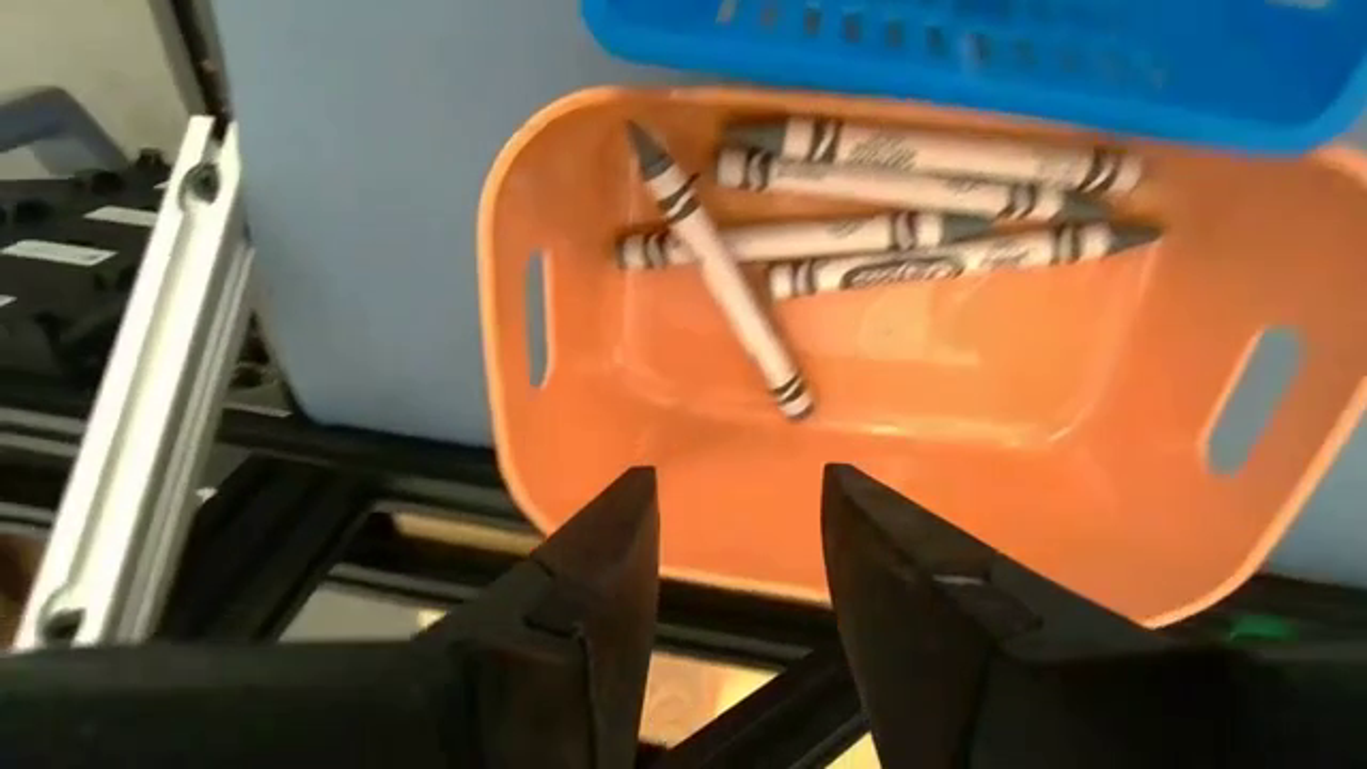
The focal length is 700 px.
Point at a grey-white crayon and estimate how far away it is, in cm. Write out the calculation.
Pixel: (814, 139)
Edge pixels: (727, 130), (1141, 174)
Size in pixels = sqrt((1141 - 727)^2 + (174 - 130)^2) = 416 px
True size ≈ 9.0 cm
Distance = focal length * true size / size in pixels = 700 * 9.0 / 416 = 15.1 cm
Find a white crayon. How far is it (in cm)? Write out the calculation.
Pixel: (752, 169)
Edge pixels: (717, 165), (1106, 211)
Size in pixels = sqrt((1106 - 717)^2 + (211 - 165)^2) = 392 px
True size ≈ 8.8 cm
Distance = focal length * true size / size in pixels = 700 * 8.8 / 392 = 15.7 cm
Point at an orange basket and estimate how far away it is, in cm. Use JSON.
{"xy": [1022, 387], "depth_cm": 18.4}
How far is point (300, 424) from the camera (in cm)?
24.0
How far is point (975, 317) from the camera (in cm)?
17.6
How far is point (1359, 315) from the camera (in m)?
0.11
